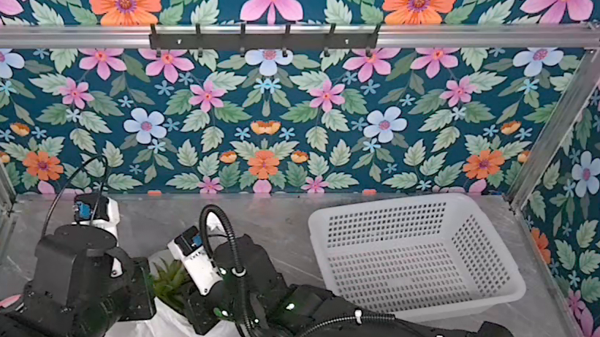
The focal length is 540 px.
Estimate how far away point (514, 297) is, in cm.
94.0
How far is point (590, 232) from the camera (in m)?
1.034
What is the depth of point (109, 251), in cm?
48.5
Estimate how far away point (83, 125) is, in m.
1.116
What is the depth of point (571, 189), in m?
1.081
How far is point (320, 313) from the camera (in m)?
0.635
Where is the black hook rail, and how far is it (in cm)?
(333, 39), 93.1 cm
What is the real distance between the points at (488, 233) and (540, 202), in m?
0.253
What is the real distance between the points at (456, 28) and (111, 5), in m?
0.609
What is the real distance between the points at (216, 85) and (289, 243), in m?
0.363
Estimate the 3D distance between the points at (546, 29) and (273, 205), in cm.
61.5
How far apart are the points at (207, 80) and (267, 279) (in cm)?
52.5
